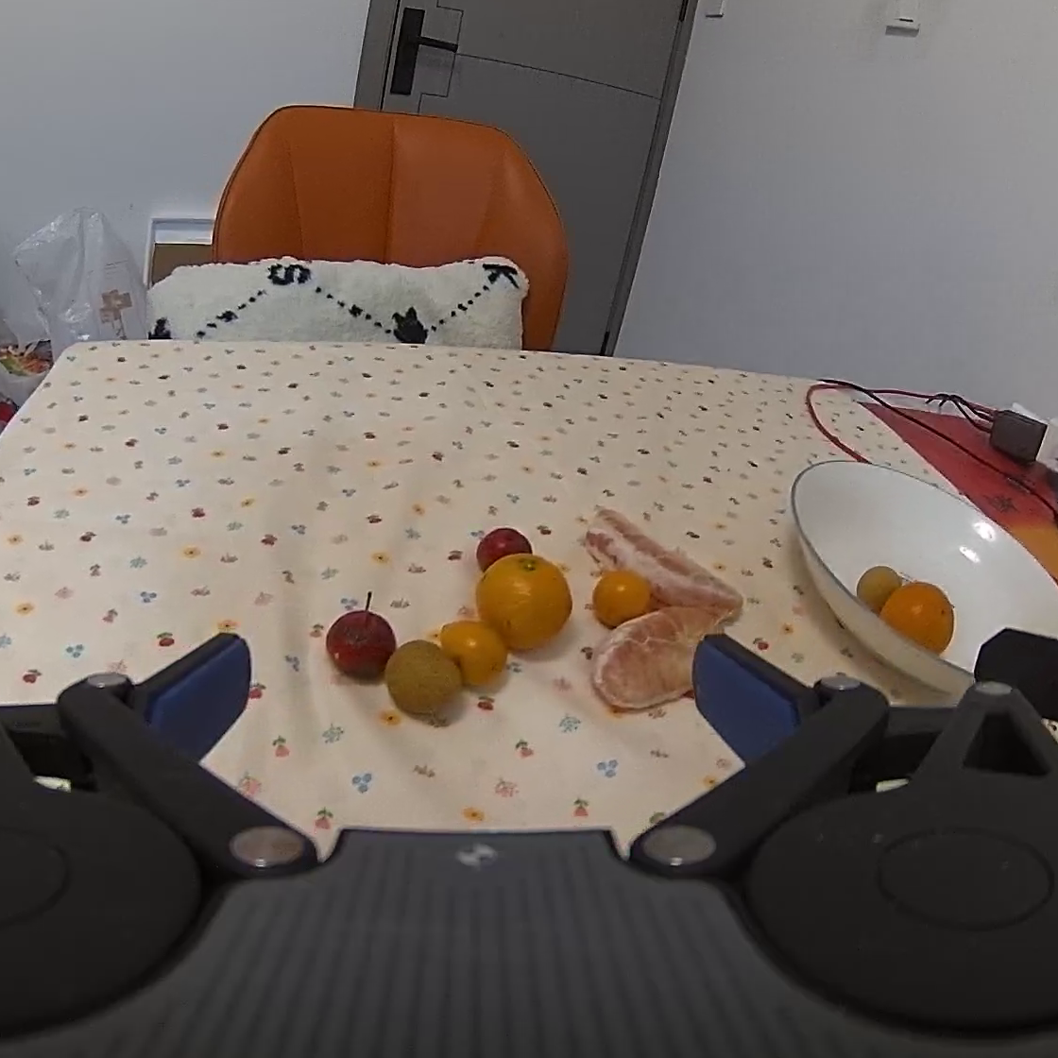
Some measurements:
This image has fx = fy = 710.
How wide is the orange seen at <521, 591> where the fingers would close on it? Tell me briefly.
Something like 3.8 cm.
How wide is the red fruit seen at <359, 642> where the fingers would close on it? Tell me briefly.
Something like 2.5 cm.
What's the depth of the white plate seen at <858, 514> in this frame? Tell me briefly.
About 40.6 cm from the camera.
What distance separates the flower-print cloth seen at <176, 493> from the camera? Tell me briefly.
I'd estimate 33.7 cm.
